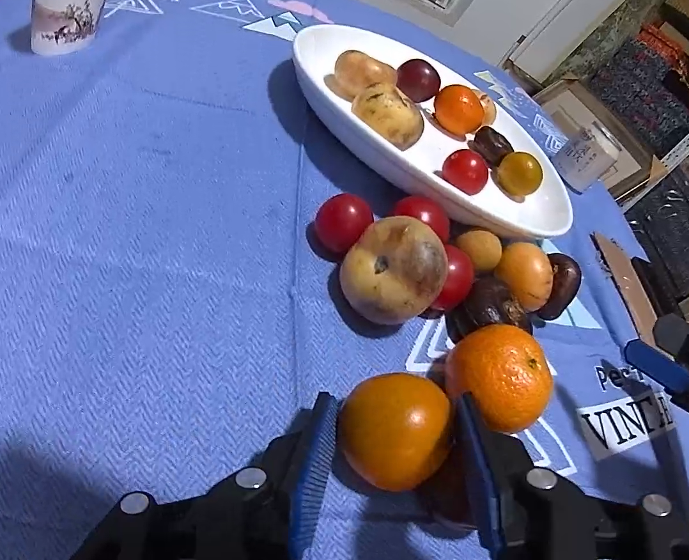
The distance from the camera to the smooth orange persimmon @ (395, 431) comes out to 106 mm.
The cloth-covered tabletop @ (80, 272) appears at a camera distance of 121 mm.
Between the white oval plate @ (433, 188) and the spot at pixel (682, 163), the lens is nearest to the white oval plate @ (433, 188).
